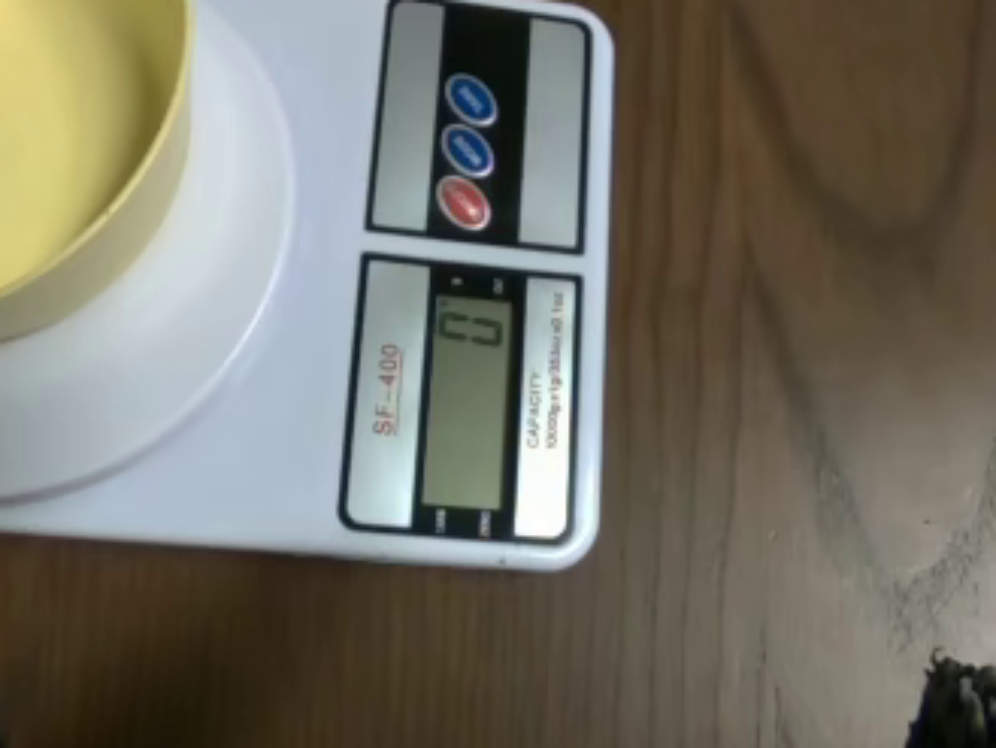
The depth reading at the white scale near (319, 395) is 23.6 centimeters.
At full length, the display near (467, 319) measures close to 5.2 centimeters.
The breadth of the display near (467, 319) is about 1.8 centimeters.
